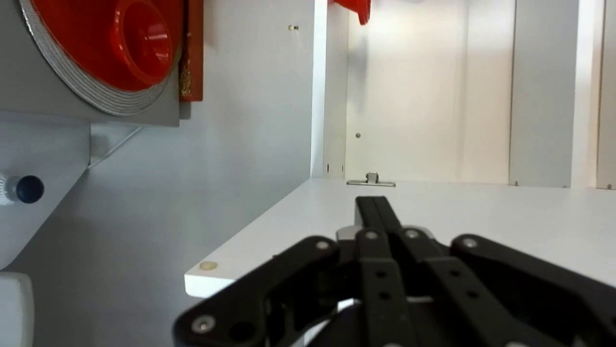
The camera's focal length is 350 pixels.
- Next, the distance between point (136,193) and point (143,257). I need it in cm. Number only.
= 17.6
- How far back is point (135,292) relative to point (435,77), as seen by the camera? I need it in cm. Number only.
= 20.2
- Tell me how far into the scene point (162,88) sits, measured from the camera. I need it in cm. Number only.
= 78.7
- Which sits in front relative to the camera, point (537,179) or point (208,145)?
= point (537,179)
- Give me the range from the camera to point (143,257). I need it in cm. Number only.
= 97.0
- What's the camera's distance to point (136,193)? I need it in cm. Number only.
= 96.6
